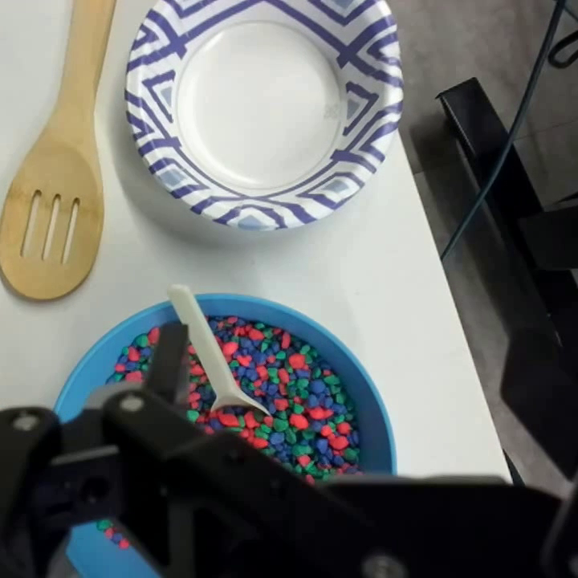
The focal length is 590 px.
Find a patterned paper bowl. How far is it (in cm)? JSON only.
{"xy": [265, 91], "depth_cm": 35.1}
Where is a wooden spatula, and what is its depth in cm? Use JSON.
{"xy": [50, 221], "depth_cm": 35.5}
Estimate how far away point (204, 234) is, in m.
0.355
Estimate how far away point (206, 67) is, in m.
0.350
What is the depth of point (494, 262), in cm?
119.9
